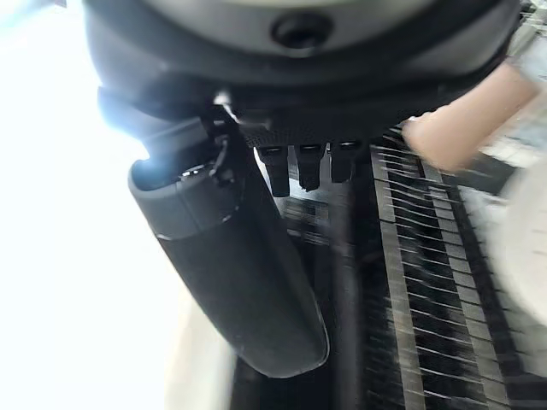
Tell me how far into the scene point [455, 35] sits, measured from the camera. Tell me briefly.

0.043 metres or so.

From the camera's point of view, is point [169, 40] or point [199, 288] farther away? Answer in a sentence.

Point [199, 288], it's more distant.

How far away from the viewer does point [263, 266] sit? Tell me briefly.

0.067 metres, roughly.

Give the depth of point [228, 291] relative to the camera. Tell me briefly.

Maybe 0.068 metres.

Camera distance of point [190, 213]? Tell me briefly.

Somewhere near 0.057 metres.

